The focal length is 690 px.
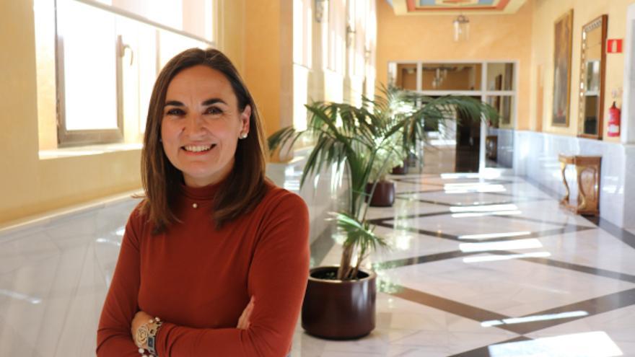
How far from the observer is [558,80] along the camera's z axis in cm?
1320

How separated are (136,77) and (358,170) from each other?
57.6 inches

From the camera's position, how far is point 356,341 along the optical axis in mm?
4250

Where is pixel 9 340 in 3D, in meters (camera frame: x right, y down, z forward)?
(-0.95, 0.50, 2.14)

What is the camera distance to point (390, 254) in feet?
22.7

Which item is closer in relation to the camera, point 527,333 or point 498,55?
point 527,333

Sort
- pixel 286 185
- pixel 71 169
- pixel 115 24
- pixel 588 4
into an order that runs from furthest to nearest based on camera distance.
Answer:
1. pixel 588 4
2. pixel 286 185
3. pixel 115 24
4. pixel 71 169

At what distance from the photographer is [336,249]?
7.25 meters

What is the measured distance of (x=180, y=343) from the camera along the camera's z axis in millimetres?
1459

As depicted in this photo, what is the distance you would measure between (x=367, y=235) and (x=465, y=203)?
24.5 feet

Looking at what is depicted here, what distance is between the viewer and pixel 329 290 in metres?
4.21

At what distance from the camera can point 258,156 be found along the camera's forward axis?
1.66m

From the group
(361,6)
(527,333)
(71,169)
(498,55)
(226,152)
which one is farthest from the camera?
(498,55)

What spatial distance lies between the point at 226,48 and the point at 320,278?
5.42 ft

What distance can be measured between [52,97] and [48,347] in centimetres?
101

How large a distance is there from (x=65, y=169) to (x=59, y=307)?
0.51 m

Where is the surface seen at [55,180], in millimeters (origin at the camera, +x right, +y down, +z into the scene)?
(-953, 8, 2523)

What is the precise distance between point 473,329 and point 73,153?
2.82 metres

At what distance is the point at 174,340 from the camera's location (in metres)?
1.47

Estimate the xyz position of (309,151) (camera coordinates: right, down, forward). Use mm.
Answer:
(-90, -291, 7559)

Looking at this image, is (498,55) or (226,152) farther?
(498,55)

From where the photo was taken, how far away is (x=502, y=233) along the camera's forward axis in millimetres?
8258

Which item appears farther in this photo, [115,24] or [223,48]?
[223,48]
